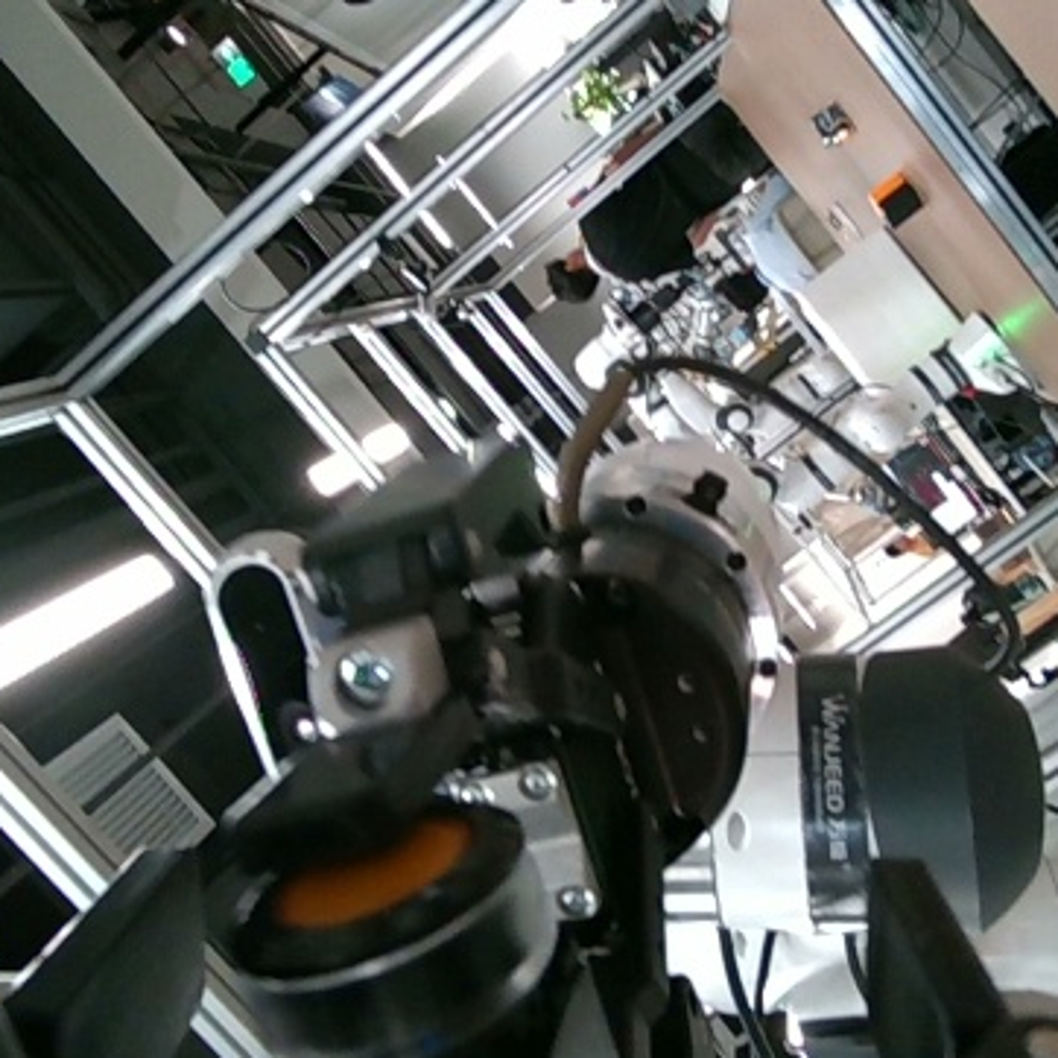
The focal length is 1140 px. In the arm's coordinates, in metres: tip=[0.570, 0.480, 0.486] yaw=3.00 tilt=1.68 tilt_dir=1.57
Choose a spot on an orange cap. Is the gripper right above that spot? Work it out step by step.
Orange cap: pixel (372, 887)
Going straight down, the gripper lands at: (543, 881)
Error right in the image ≈ -0.008 m
Error up in the image ≈ -0.018 m
Image right, in the arm's axes = (cos(yaw), sin(yaw)) = (cos(3.00), sin(3.00)) = (-0.990, 0.141)
Image up, in the arm's axes = (-sin(yaw), cos(yaw)) = (-0.141, -0.990)
Move = error right · image right + error up · image up = -0.008 · (-0.990, 0.141) + (-0.018) · (-0.141, -0.990) = (0.010, 0.017) m
New position = tip + move = (0.570, 0.480) + (0.010, 0.017) = (0.580, 0.497) m
Distance to move = √(0.010² + 0.017²) = 0.01972 m
Lined up (within 0.02 m)? 0.01972 < 0.02, so yes
